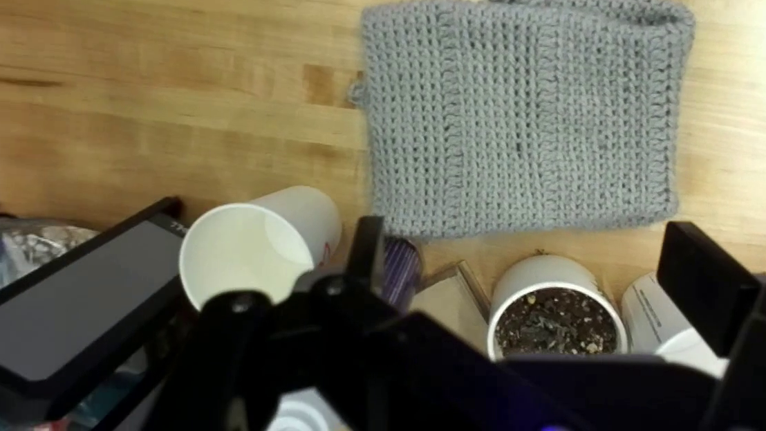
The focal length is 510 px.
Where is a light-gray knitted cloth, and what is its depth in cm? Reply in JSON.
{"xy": [515, 93], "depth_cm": 31.3}
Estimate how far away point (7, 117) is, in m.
0.38
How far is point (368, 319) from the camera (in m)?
0.10
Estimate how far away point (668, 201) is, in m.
0.31
